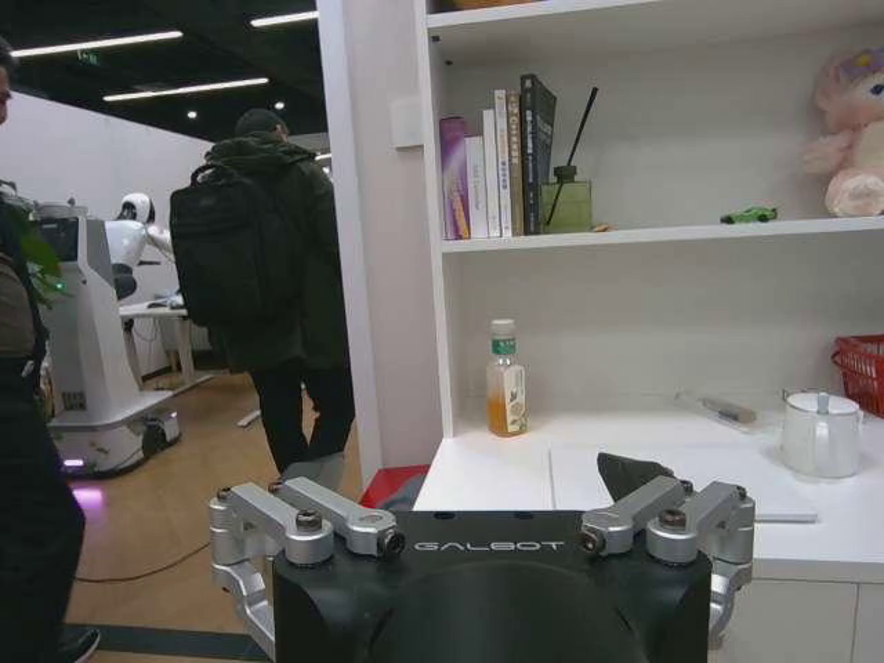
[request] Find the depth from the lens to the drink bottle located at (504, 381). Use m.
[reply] 0.927m.
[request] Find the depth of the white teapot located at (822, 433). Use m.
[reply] 0.726m.
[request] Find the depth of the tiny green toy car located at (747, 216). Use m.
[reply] 0.863m.
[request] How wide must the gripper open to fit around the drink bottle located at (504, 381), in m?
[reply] 0.067m.
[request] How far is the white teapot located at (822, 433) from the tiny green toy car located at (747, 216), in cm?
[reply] 35.3cm.
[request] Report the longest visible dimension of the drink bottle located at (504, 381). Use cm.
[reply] 20.2cm.
